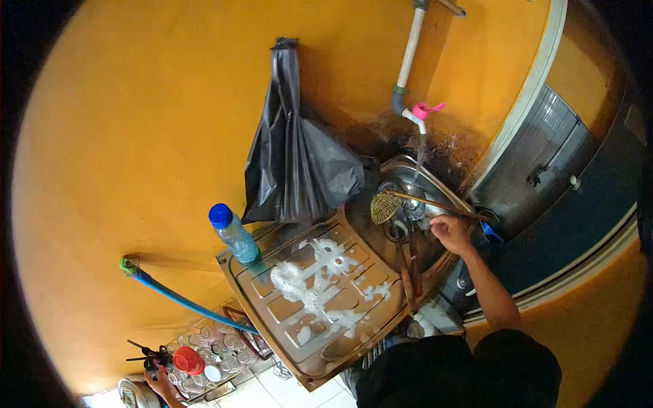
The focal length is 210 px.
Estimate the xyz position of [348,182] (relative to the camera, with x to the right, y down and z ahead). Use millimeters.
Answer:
(27, -44, 387)

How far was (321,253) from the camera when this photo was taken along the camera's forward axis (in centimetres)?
50.8

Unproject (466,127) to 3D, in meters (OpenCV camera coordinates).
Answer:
(0.415, -0.246, 0.529)

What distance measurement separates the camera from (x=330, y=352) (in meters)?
0.375

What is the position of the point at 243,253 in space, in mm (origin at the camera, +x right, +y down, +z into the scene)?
(-189, 100, 402)

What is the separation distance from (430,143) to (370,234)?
390mm

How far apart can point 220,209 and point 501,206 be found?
181.8 centimetres

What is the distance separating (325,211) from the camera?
521mm

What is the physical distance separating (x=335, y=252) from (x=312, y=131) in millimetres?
305

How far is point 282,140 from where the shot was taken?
1.046 feet

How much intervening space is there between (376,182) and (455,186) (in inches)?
11.74

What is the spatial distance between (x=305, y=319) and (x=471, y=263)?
38.4cm

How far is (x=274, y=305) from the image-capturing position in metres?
0.428

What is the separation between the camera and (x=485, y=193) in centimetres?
153.5

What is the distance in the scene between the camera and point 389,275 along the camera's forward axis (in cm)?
48.6

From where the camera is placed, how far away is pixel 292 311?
0.424m

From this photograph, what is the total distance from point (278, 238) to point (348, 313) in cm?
28.4

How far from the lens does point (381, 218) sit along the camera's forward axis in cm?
62.2
